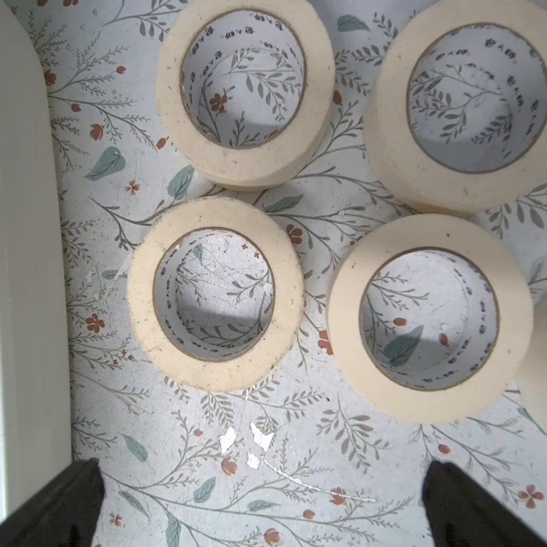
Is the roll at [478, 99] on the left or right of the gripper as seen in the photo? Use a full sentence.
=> Relative to the end effector, the roll at [478, 99] falls on the right.
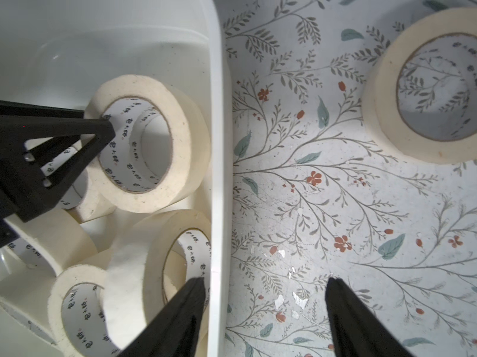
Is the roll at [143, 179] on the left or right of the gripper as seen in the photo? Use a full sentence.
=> Relative to the end effector, the roll at [143, 179] falls on the left.
